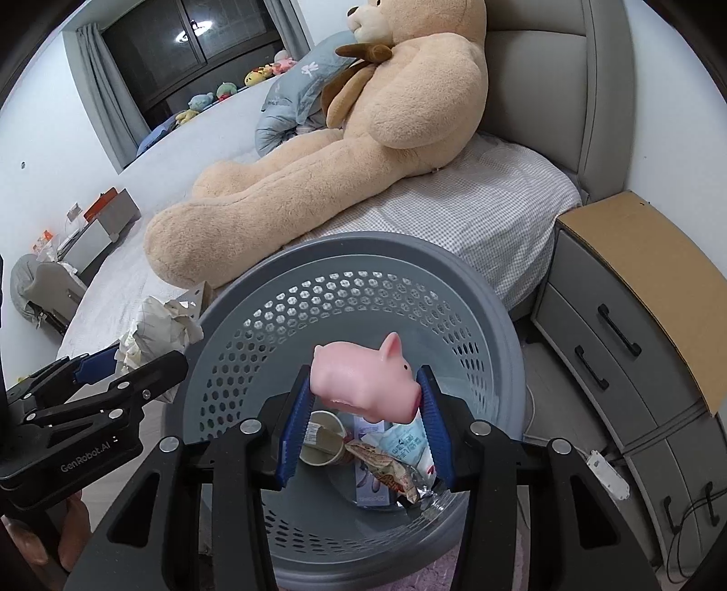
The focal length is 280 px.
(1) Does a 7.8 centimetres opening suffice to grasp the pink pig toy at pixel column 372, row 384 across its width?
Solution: Yes
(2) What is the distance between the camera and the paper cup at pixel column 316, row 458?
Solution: 29.6 centimetres
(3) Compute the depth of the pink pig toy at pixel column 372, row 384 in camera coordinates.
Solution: 10.0 centimetres
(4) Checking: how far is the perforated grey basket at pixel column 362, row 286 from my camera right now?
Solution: 26.8 centimetres
